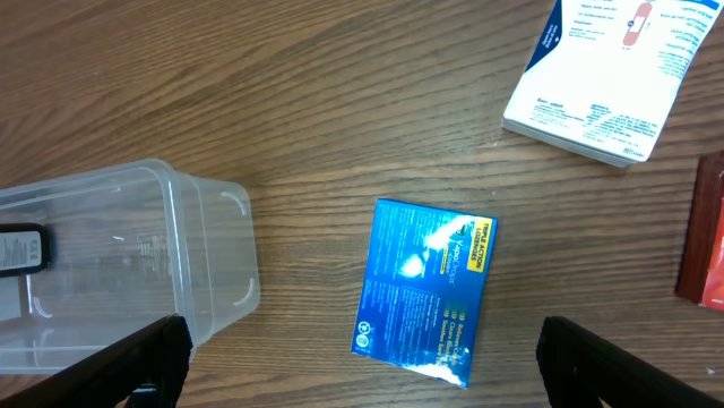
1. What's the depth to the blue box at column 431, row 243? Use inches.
9.5 inches
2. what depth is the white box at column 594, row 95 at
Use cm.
20.6 centimetres
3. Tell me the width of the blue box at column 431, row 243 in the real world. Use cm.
7.8 centimetres
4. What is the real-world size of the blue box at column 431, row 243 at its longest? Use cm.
11.0 centimetres
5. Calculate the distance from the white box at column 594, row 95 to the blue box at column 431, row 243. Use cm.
12.7 centimetres
